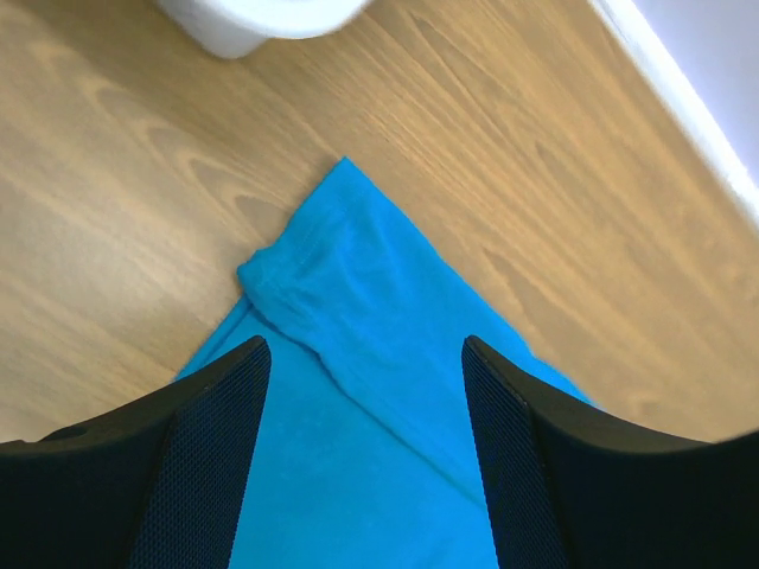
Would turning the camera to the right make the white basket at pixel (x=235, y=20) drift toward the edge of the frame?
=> Yes.
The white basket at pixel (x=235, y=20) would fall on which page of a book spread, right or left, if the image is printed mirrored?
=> Right.
